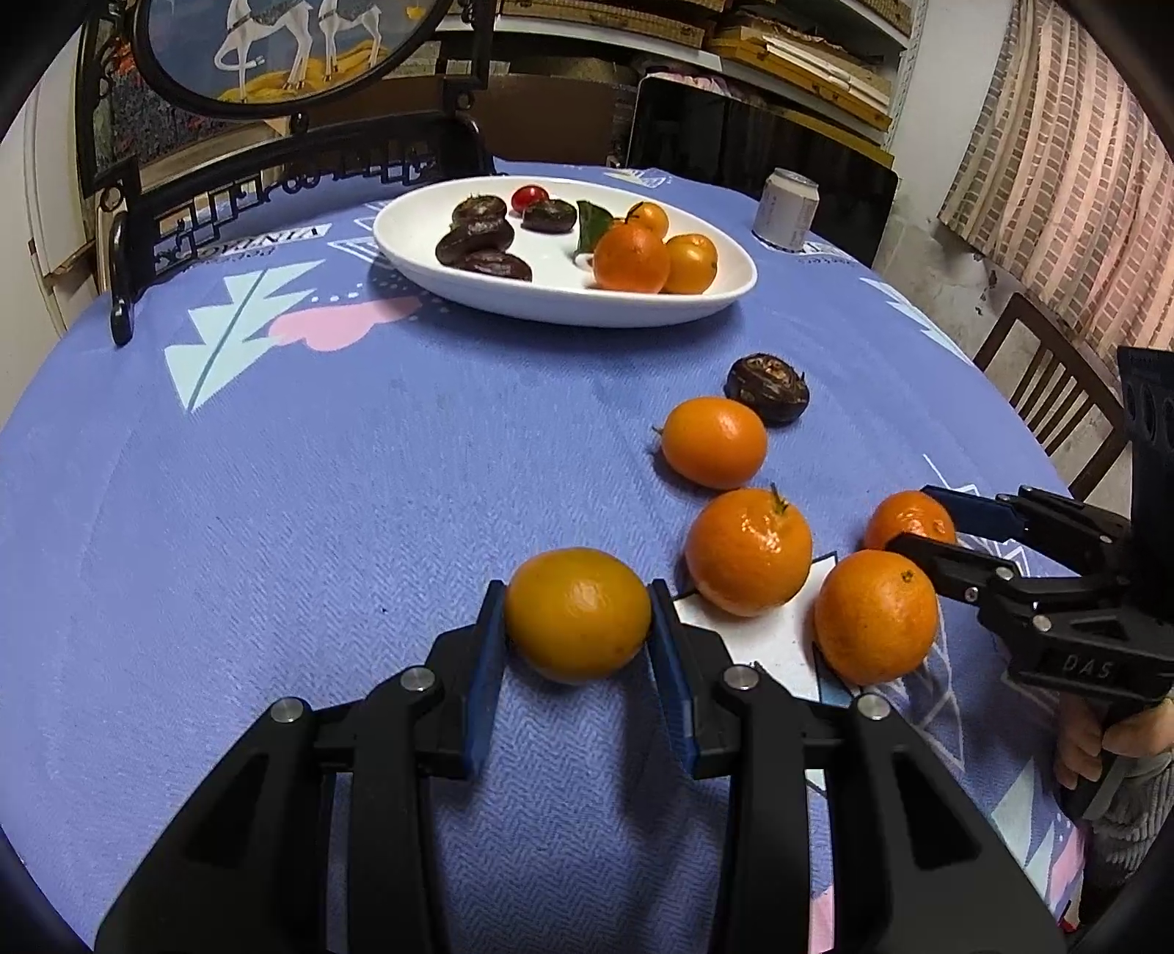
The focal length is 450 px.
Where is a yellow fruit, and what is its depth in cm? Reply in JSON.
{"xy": [577, 607], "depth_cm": 9.9}
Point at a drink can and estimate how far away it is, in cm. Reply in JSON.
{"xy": [789, 203], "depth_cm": 38.6}
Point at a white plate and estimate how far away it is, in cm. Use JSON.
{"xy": [409, 227], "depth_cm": 26.2}
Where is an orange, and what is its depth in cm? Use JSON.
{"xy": [874, 604], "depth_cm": 11.4}
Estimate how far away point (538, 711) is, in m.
0.111
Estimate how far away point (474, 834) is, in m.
0.085
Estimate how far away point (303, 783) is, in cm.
4.9
